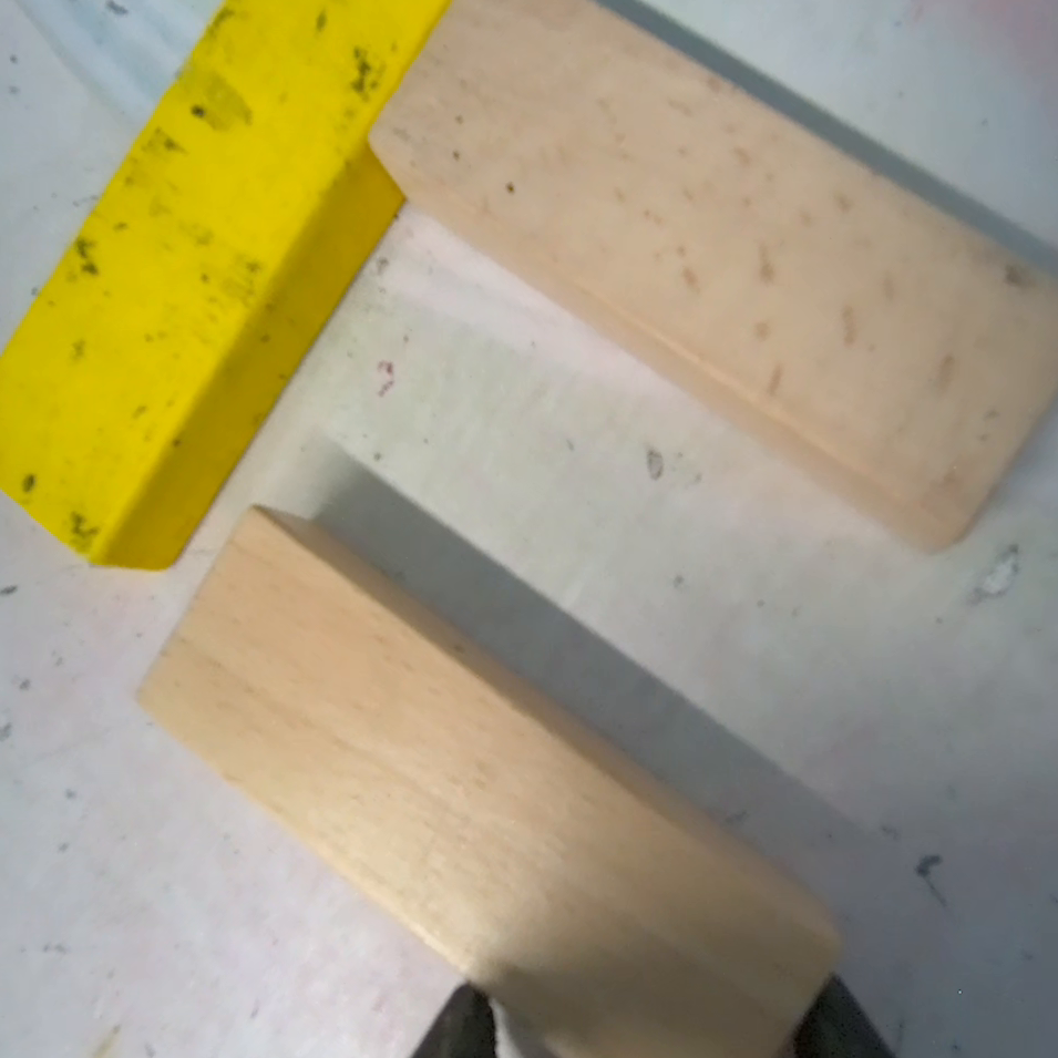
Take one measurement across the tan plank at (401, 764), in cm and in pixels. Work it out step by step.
Real size ~ 8.7 cm
Edges: (192, 606), (779, 1051)
Apparent size = sqrt((779 - 192)**2 + (1051 - 606)**2) = 737 px
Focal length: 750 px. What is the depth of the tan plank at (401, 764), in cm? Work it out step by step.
Depth = focal length * real size / apparent size = 750 * 8.7 / 737 = 8.9 cm
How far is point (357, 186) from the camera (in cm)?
10.5
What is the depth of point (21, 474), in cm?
10.5
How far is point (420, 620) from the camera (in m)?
0.098
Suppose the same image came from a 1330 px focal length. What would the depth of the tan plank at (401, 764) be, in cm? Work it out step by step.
Depth = focal length * real size / apparent size = 1330 * 8.7 / 737 = 15.7 cm
